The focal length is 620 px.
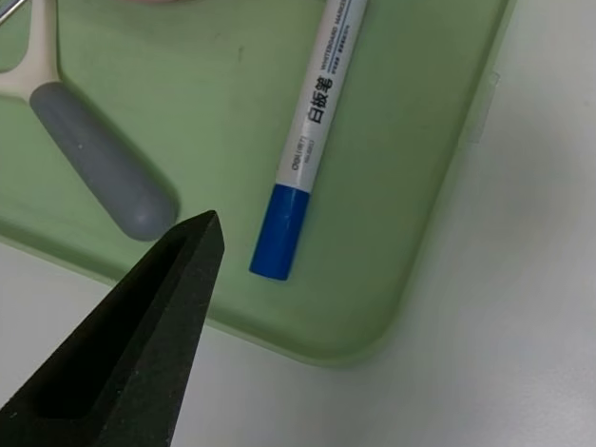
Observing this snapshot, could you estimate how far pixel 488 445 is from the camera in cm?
24.0

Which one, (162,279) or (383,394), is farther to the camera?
(383,394)

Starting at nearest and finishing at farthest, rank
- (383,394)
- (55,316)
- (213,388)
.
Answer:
1. (383,394)
2. (213,388)
3. (55,316)

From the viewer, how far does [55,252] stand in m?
0.302

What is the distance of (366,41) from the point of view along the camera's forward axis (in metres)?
0.270

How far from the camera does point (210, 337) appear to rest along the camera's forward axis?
10.95 inches

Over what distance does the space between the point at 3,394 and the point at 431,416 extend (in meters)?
0.197

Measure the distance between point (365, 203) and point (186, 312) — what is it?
6.56 inches

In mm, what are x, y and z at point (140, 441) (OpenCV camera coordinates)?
(-20, 29, 84)

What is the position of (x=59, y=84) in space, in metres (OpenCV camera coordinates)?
(-0.103, -0.061, 0.298)

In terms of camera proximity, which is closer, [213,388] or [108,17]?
[213,388]

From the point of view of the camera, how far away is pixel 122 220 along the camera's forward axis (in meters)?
0.274

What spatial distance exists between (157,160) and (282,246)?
7.5cm

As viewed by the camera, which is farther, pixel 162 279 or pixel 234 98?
pixel 234 98

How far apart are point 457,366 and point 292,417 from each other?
0.244ft

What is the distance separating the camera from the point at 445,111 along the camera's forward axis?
257 mm

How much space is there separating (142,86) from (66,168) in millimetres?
52

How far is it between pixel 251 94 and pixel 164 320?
0.662 ft

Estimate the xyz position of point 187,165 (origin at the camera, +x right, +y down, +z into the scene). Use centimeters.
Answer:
(-4.7, -2.5, 28.8)

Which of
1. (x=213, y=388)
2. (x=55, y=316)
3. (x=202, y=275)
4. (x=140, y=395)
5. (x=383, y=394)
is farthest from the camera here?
(x=55, y=316)

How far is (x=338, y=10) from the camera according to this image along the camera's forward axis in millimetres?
258

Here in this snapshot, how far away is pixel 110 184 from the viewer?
0.275 metres

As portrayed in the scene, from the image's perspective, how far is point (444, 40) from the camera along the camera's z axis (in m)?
0.260
